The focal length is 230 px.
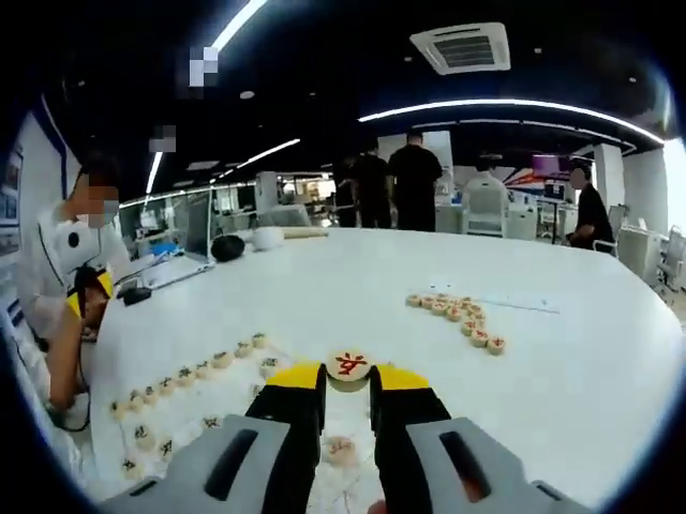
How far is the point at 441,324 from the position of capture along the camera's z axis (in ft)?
0.98

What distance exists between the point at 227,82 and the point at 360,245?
9.747 feet

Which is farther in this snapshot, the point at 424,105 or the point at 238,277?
the point at 424,105

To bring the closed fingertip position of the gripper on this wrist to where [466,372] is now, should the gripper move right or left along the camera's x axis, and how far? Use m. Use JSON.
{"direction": "right", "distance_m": 0.120}

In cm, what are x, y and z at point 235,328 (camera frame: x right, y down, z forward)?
(-18.0, 11.1, 32.6)

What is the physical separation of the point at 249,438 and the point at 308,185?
214.82 inches

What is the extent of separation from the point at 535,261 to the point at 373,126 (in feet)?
16.49

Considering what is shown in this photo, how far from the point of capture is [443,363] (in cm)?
22.3

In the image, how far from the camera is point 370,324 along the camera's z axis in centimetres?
32.1

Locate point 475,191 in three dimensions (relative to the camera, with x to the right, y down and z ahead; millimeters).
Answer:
(1403, -749, 2112)

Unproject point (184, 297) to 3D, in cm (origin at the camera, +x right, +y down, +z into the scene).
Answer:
(-39.5, 9.1, 45.0)

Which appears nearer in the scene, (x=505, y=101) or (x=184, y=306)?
(x=184, y=306)

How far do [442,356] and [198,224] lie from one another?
2.732ft

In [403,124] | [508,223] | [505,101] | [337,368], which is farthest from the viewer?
[403,124]

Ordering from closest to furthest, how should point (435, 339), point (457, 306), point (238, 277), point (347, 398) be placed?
point (347, 398) → point (435, 339) → point (457, 306) → point (238, 277)

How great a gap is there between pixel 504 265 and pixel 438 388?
45.7cm

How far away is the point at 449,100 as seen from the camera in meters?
2.92

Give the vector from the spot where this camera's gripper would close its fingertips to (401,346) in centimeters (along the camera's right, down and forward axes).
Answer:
(5.7, 5.3, 13.7)

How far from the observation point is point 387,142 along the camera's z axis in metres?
4.61

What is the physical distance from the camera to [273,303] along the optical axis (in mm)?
409

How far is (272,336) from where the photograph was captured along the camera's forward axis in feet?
0.99

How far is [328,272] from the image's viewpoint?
1.825 feet

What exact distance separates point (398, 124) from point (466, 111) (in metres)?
1.62

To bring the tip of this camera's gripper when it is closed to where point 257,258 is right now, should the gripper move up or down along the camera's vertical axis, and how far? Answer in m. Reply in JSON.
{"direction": "up", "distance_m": 0.060}

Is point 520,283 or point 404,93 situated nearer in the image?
point 520,283

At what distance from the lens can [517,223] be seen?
2.14 metres

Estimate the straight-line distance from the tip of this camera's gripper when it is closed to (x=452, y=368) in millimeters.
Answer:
150
